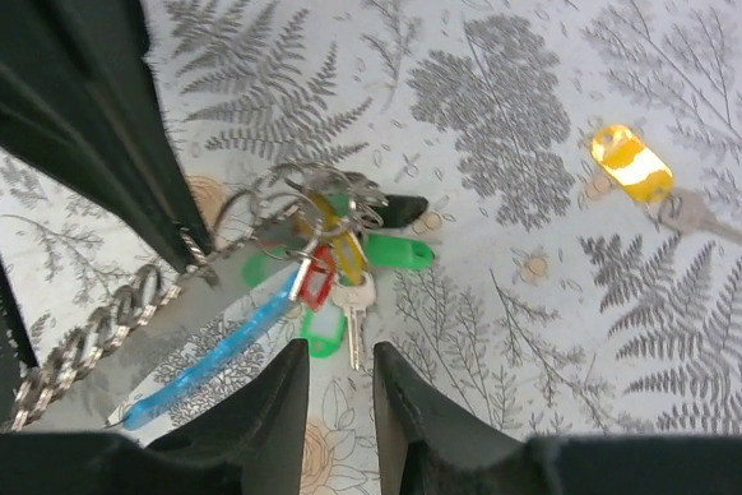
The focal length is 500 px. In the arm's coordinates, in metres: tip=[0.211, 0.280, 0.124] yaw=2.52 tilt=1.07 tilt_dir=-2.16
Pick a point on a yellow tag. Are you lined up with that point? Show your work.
Yellow tag: at (622, 155)
Spot straight below the gripper: (355, 371)
Offset right in the image ≈ 0.145 m
Offset up in the image ≈ 0.112 m
Image right, in the arm's axes = (cos(yaw), sin(yaw)) = (cos(2.52), sin(2.52)) = (-0.813, 0.582)
Image up, in the arm's axes = (-sin(yaw), cos(yaw)) = (-0.582, -0.813)
Move = offset right * image right + offset up * image up = 0.145 * (-0.813, 0.582) + 0.112 * (-0.582, -0.813) = (-0.183, -0.007) m
Target = tip + move = (0.211, 0.280) + (-0.183, -0.007) = (0.028, 0.273) m
Length of the move = sqrt((-0.183)^2 + (-0.007)^2) = 0.183 m
Lined up (within 0.02 m)? 0.183 >= 0.02, so no
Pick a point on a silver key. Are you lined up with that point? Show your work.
Silver key: at (353, 299)
Spot straight below the gripper: (355, 371)
Offset right in the image ≈ -0.001 m
Offset up in the image ≈ 0.035 m
Image right, in the arm's axes = (cos(yaw), sin(yaw)) = (cos(2.52), sin(2.52)) = (-0.813, 0.582)
Image up, in the arm's axes = (-sin(yaw), cos(yaw)) = (-0.582, -0.813)
Move = offset right * image right + offset up * image up = -0.001 * (-0.813, 0.582) + 0.035 * (-0.582, -0.813) = (-0.020, -0.029) m
Target = tip + move = (0.211, 0.280) + (-0.020, -0.029) = (0.191, 0.251) m
Length of the move = sqrt((-0.020)^2 + (-0.029)^2) = 0.035 m
Lined up (within 0.02 m)? 0.035 >= 0.02, so no
